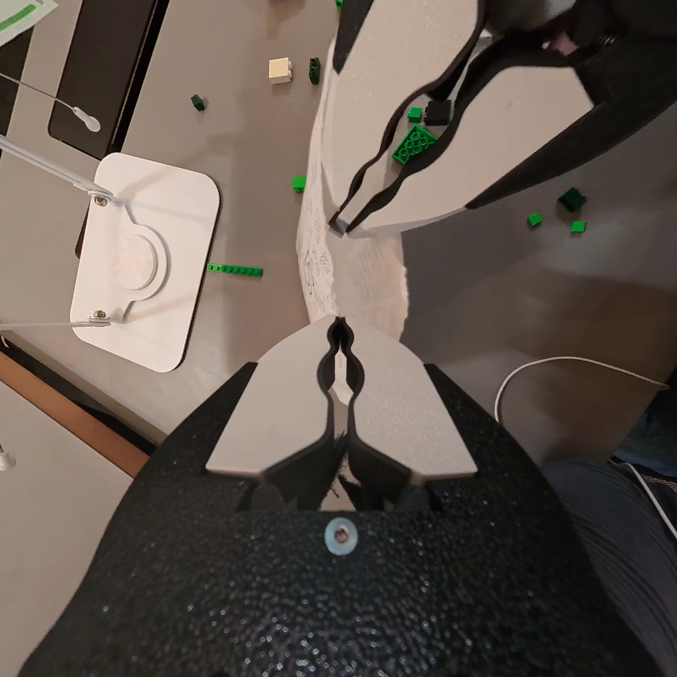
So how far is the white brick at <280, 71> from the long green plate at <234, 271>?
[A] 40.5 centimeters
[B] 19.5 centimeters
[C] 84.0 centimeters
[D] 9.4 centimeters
B
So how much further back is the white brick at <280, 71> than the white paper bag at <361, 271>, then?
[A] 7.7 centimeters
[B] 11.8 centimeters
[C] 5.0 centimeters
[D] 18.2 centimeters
B
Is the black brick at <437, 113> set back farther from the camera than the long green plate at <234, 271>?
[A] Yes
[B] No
B
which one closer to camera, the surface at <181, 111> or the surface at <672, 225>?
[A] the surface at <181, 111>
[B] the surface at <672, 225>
B
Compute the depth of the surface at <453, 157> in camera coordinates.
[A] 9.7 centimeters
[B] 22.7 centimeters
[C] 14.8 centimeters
A
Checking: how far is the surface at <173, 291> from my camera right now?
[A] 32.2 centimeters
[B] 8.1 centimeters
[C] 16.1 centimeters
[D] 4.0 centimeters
A
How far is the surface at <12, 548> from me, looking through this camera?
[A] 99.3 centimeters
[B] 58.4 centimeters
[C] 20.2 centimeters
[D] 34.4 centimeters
D
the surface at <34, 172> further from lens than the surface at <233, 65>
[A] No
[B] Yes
B
